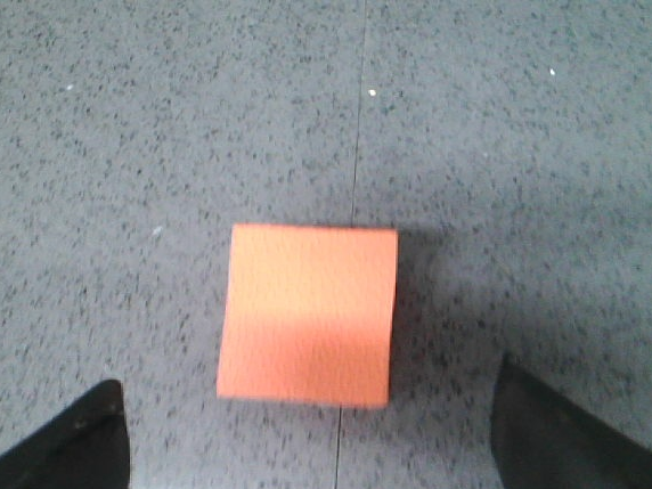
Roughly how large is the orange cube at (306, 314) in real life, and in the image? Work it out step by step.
True size ≈ 6.2 cm
Endpoints: (301, 402), (313, 227)
Apparent size = √((313 − 301)² + (402 − 227)²) = 175 px
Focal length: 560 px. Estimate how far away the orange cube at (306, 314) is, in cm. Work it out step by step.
Distance = focal length × true size / apparent size = 560 × 6.2 / 175 = 19.8 cm
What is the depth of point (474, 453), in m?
0.24
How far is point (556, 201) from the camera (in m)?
0.26
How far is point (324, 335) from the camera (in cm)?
19.4
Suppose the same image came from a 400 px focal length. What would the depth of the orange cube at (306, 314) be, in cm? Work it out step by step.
Distance = focal length × true size / apparent size = 400 × 6.2 / 175 = 14.2 cm
